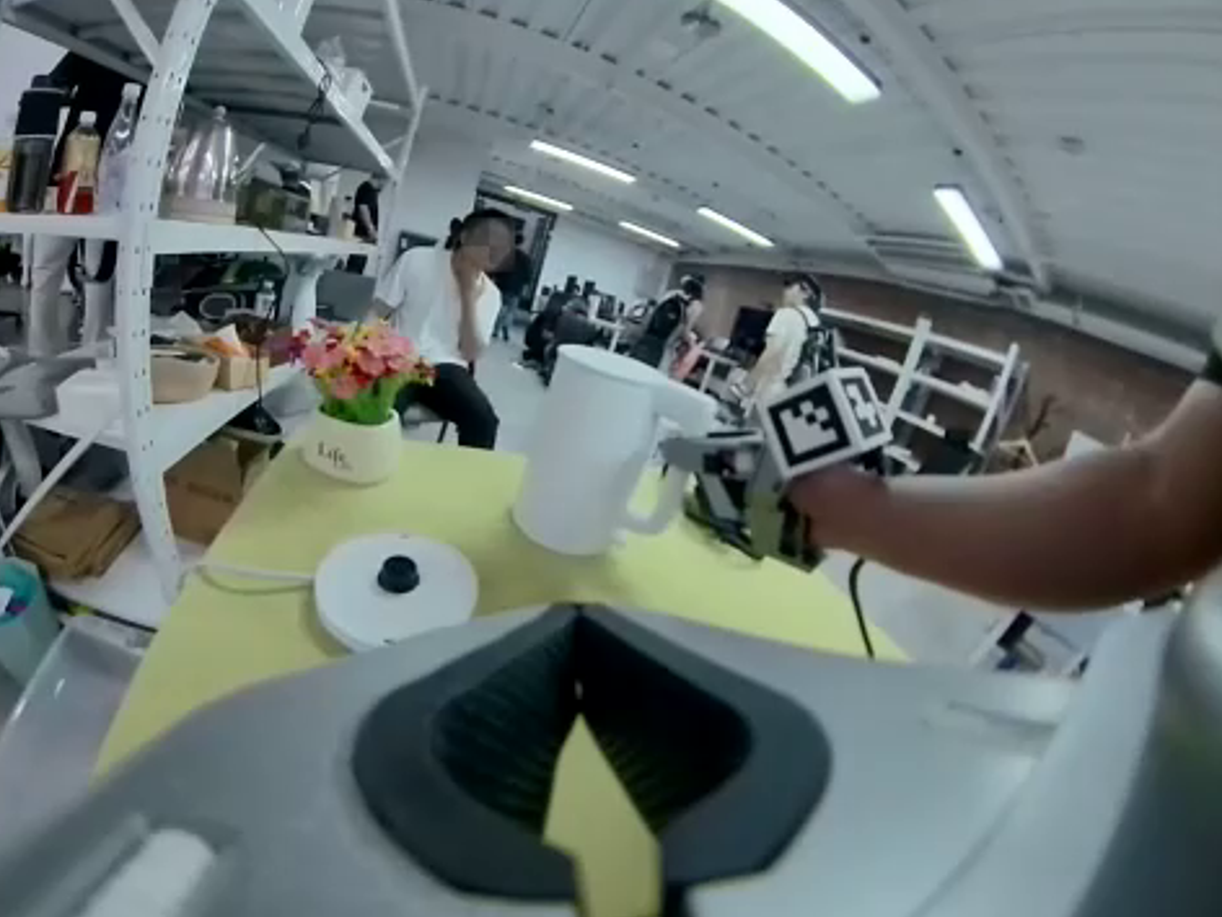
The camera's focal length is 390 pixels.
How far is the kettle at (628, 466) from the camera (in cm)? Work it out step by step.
Actual size ≈ 17.5 cm
Endpoints: (534, 435), (684, 485)
Size in pixels = √((684 − 534)² + (485 − 435)²) = 158 px
Distance from the camera = focal length × actual size / size in pixels = 390 × 17.5 / 158 = 43.2 cm
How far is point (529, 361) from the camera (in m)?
4.816
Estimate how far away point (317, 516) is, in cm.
37.8
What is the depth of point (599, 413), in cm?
40.5
